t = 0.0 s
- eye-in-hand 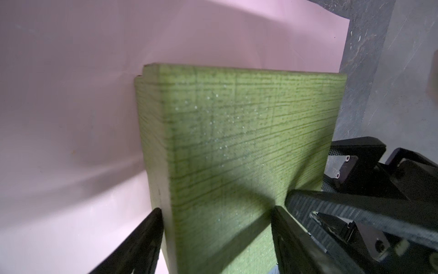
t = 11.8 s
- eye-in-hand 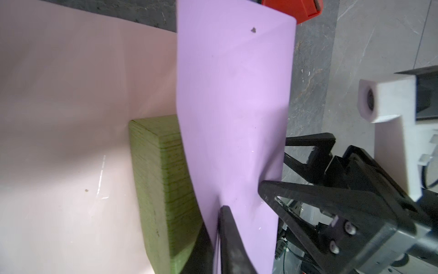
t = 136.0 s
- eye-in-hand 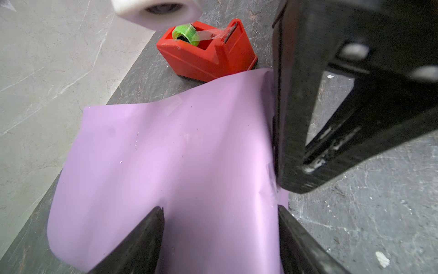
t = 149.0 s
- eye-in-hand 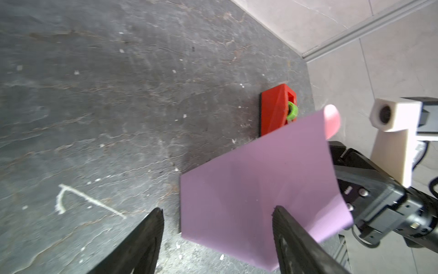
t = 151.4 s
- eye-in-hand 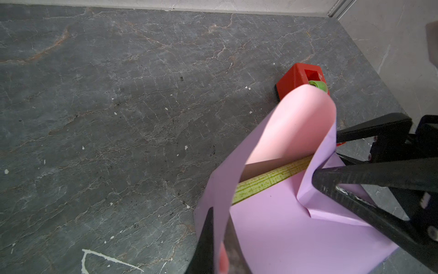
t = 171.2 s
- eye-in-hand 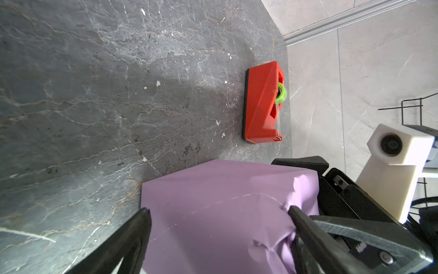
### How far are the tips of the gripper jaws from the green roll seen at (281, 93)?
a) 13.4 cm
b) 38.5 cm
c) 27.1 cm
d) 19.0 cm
c

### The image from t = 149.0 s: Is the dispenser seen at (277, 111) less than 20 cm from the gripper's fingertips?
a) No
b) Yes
a

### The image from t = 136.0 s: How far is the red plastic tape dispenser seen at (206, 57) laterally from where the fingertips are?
1.4 cm left

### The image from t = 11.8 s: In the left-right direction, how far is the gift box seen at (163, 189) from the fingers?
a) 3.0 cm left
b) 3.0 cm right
a

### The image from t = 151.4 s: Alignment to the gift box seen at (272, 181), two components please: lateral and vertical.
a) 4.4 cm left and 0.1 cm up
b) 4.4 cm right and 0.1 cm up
b

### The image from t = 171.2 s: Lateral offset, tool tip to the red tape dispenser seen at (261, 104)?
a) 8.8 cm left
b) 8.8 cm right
b

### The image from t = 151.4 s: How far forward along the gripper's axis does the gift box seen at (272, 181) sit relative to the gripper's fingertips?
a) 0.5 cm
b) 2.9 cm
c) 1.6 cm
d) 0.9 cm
b

